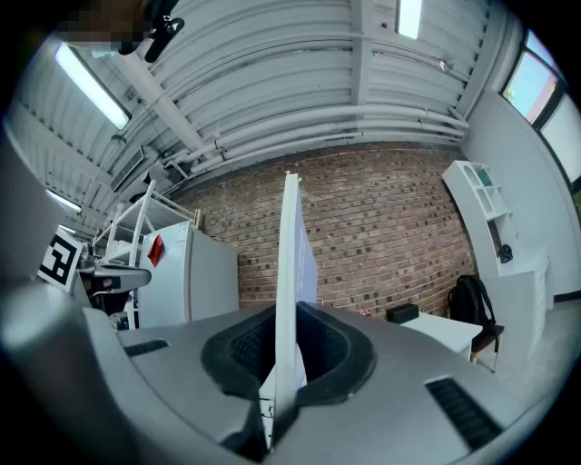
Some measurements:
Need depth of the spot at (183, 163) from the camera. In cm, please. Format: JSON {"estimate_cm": 136.8}
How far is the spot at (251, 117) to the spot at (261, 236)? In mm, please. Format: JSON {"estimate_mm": 1407}
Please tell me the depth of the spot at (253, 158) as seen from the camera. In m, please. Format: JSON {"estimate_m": 1.562}
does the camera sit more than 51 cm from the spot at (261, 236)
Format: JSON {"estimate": true}
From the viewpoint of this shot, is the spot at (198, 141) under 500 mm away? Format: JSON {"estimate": false}
